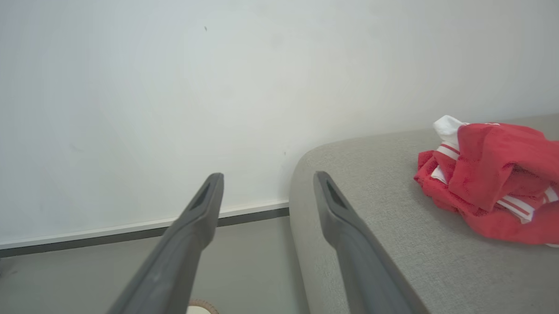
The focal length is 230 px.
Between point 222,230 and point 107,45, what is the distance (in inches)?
22.63

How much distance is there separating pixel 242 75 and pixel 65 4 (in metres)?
0.37

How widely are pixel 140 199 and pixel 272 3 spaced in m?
0.62

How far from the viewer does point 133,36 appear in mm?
453

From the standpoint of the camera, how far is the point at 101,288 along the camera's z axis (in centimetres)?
59.0

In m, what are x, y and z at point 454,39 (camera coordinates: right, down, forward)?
(0.424, -0.285, 0.538)

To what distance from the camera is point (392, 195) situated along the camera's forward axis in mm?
342

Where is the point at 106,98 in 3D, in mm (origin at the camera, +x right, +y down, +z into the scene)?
(-396, -135, 503)

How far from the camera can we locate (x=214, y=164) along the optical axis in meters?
0.63

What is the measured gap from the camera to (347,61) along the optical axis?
54.1 cm

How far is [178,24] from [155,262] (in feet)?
1.72

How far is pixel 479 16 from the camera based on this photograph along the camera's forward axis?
514 mm

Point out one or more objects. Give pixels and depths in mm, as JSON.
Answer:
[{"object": "clothing", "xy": [494, 192], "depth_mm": 230}]

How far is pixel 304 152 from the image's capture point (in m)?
0.65

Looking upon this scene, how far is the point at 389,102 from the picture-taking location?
1.995 feet

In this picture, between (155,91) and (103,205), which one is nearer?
(155,91)
